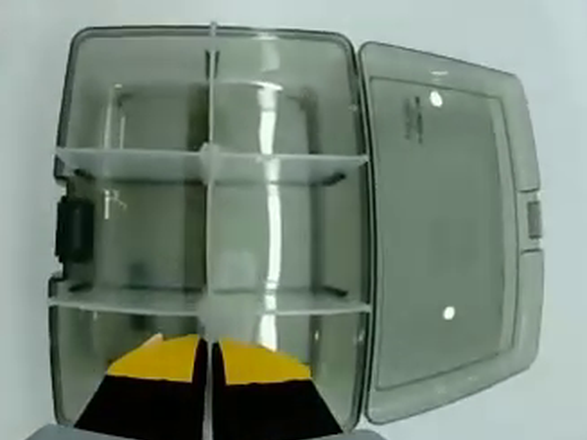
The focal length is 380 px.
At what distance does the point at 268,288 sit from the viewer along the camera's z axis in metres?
0.17

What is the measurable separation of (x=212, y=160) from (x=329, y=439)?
3.71 inches

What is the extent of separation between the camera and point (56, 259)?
0.15 meters

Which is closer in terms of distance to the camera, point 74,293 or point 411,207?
point 74,293

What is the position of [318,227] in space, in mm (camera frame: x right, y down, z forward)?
(12, 4, 181)

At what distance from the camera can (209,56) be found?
14.8 cm

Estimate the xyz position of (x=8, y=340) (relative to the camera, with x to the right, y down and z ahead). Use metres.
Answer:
(-0.136, 0.067, 0.144)

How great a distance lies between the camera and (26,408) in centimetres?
14.3

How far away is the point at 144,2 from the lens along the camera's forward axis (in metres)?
0.17

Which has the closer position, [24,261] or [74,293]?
[74,293]

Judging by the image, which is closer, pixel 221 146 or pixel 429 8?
pixel 221 146

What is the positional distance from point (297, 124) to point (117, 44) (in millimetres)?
92

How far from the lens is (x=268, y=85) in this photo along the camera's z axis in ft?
0.58

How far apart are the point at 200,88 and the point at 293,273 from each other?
10.0cm

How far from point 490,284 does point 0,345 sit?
0.25 meters

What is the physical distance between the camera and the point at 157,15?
0.561 ft

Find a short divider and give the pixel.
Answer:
(209,318)

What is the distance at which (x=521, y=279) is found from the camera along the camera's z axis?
180 millimetres
